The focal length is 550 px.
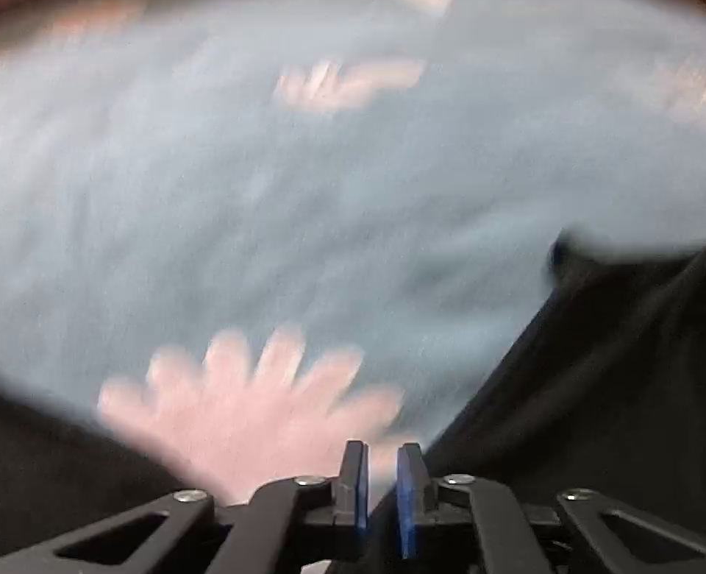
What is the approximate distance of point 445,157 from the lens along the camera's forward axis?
333 mm

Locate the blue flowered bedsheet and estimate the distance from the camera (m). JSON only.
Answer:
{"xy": [237, 212], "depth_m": 0.298}

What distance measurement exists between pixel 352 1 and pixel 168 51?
8.33 inches

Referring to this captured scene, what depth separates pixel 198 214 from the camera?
11.72 inches

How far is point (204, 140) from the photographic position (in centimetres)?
35.0

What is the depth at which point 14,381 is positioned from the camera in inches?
8.59

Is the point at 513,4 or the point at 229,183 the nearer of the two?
the point at 229,183

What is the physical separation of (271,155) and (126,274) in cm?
12.1

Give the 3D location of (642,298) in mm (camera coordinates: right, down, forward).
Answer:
(139, 4, 238)

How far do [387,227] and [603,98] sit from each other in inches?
10.21

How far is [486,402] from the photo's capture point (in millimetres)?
202

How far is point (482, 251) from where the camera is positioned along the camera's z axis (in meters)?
0.275

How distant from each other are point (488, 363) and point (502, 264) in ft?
0.207

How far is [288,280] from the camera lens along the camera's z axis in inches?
10.32

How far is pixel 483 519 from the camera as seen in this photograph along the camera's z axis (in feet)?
0.280

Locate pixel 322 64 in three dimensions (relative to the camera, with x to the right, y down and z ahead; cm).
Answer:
(-2.6, -18.3, 42.7)

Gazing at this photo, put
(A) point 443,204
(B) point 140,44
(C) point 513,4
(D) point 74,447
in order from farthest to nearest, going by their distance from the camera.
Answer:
(C) point 513,4 → (B) point 140,44 → (A) point 443,204 → (D) point 74,447

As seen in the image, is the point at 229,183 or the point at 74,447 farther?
the point at 229,183
